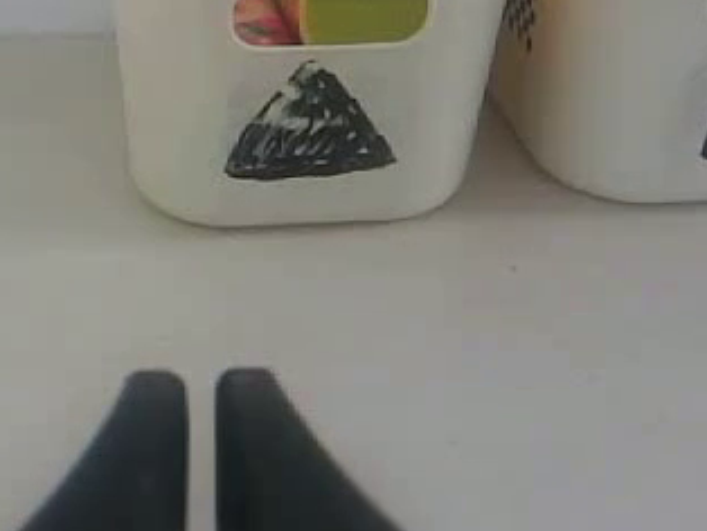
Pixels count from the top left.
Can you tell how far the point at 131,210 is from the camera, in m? 0.503 metres
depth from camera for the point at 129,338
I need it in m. 0.427 metres
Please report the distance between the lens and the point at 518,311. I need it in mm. 463 millimetres
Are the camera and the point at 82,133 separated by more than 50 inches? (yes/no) No
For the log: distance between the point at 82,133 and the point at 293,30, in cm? 16.5 centimetres
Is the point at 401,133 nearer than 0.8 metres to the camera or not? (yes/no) Yes
